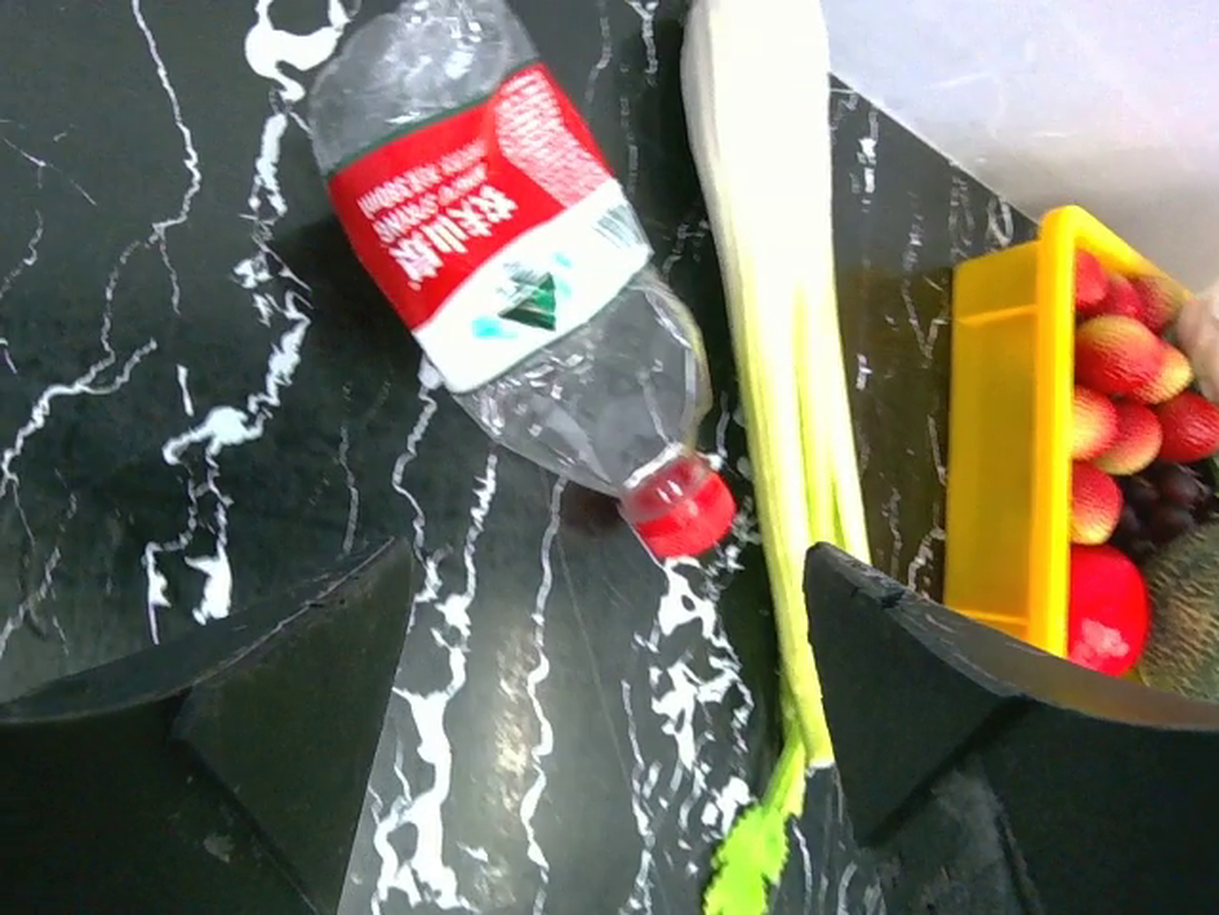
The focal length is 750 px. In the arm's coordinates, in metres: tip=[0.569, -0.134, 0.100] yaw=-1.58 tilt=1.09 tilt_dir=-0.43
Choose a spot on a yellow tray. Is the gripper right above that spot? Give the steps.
Yellow tray: at (1014, 296)
Going straight down, the gripper lands at: (426, 547)
Gap right in the picture ≈ 0.281 m
Gap up in the picture ≈ 0.123 m
Picture right, in the arm's axes = (cos(yaw), sin(yaw)) = (cos(-1.58), sin(-1.58)) = (-0.009, -1.000)
Picture up, in the arm's axes = (-sin(yaw), cos(yaw)) = (1.000, -0.009)
Move = gap right * picture right + gap up * picture up = 0.281 * (-0.009, -1.000) + 0.123 * (1.000, -0.009) = (0.120, -0.282) m
Target = tip + move = (0.569, -0.134) + (0.120, -0.282) = (0.689, -0.416) m
Length of the move = sqrt(0.120^2 + (-0.282)^2) = 0.306 m
Lined up (within 0.02 m)? 0.306 >= 0.02, so no
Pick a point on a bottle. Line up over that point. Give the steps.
Bottle: at (484, 210)
Going straight down, the gripper lands at: (426, 547)
Gap right in the picture ≈ -0.008 m (as if seen from straight overhead; perspective puts the point's pixel right of the landing spot)
Gap up in the picture ≈ 0.084 m
Picture right, in the arm's axes = (cos(yaw), sin(yaw)) = (cos(-1.58), sin(-1.58)) = (-0.009, -1.000)
Picture up, in the arm's axes = (-sin(yaw), cos(yaw)) = (1.000, -0.009)
Move = gap right * picture right + gap up * picture up = -0.008 * (-0.009, -1.000) + 0.084 * (1.000, -0.009) = (0.084, 0.007) m
Target = tip + move = (0.569, -0.134) + (0.084, 0.007) = (0.653, -0.127) m
Length of the move = sqrt(0.084^2 + 0.007^2) = 0.084 m
Already lined up (within 0.02 m)? 0.084 >= 0.02, so no
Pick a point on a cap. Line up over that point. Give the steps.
Cap: at (696, 523)
Going straight down, the gripper lands at: (426, 547)
Gap right in the picture ≈ 0.068 m
Gap up in the picture ≈ 0.009 m
Picture right, in the arm's axes = (cos(yaw), sin(yaw)) = (cos(-1.58), sin(-1.58)) = (-0.009, -1.000)
Picture up, in the arm's axes = (-sin(yaw), cos(yaw)) = (1.000, -0.009)
Move = gap right * picture right + gap up * picture up = 0.068 * (-0.009, -1.000) + 0.009 * (1.000, -0.009) = (0.008, -0.068) m
Target = tip + move = (0.569, -0.134) + (0.008, -0.068) = (0.577, -0.202) m
Length of the move = sqrt(0.008^2 + (-0.068)^2) = 0.068 m
Already lined up (within 0.02 m)? 0.068 >= 0.02, so no
